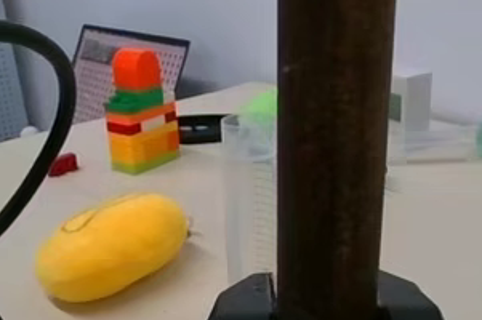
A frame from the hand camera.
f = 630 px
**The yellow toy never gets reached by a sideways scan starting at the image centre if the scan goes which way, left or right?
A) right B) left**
A

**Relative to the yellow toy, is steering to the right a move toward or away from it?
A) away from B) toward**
A

